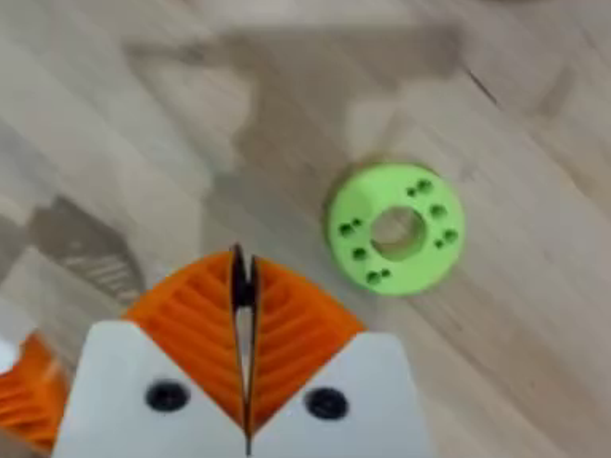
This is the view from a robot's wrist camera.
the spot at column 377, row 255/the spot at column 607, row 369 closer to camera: spot at column 377, row 255
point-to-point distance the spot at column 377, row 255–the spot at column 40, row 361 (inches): 9
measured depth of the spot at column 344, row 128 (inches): 16
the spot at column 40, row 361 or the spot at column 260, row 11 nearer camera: spot at column 40, row 361
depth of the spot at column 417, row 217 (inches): 16
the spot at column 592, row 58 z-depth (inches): 16
